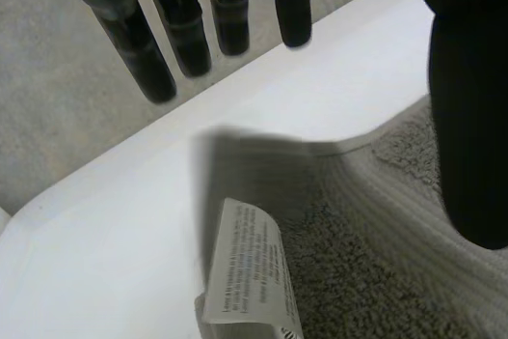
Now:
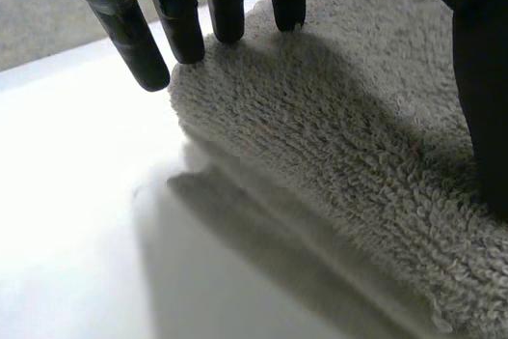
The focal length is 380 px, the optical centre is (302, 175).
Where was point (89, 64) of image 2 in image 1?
[261, 70]
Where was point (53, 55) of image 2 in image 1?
[215, 71]
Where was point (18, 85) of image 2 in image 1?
[199, 104]
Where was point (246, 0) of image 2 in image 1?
out of view
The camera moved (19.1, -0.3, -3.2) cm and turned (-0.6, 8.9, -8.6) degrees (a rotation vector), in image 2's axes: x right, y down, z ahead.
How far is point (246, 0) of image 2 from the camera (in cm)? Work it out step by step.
Same point in image 1: out of view, so can't triangulate
Depth by eye ~ 64.2 cm
